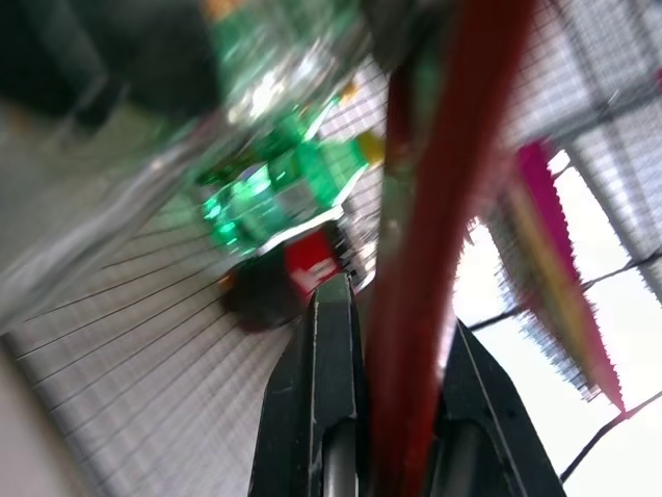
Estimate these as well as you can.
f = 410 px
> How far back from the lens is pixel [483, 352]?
2.9 inches
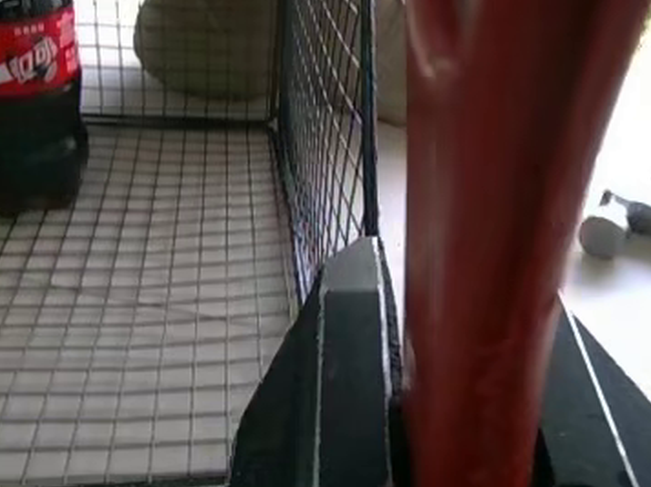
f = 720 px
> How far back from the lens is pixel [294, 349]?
2.9 inches
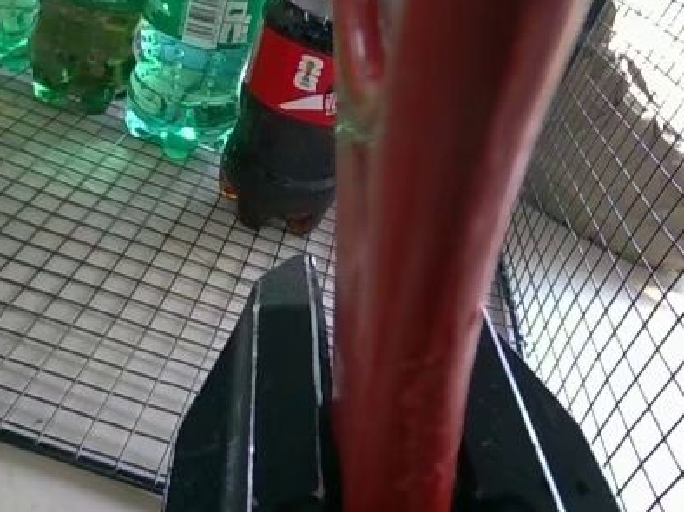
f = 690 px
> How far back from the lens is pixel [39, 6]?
12.5 inches
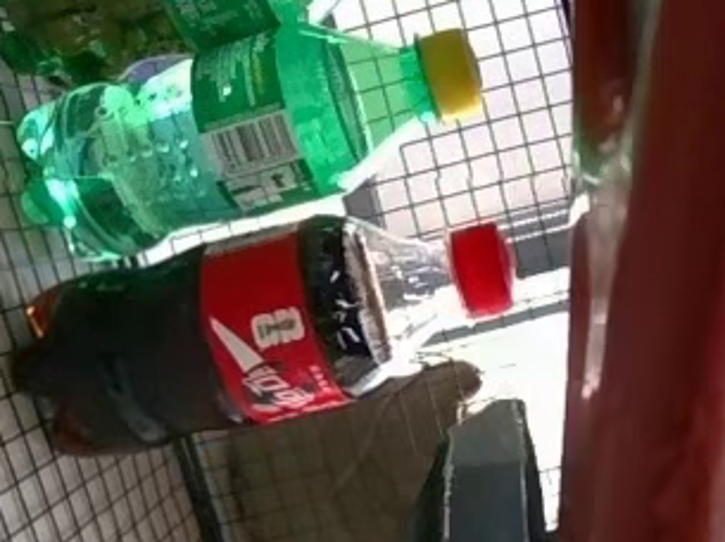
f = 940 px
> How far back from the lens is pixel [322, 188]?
12.6 inches
